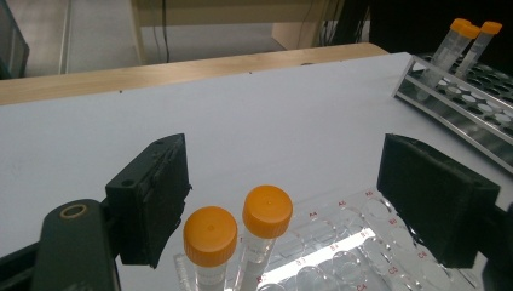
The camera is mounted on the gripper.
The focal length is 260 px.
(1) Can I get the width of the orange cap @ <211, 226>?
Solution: 20mm
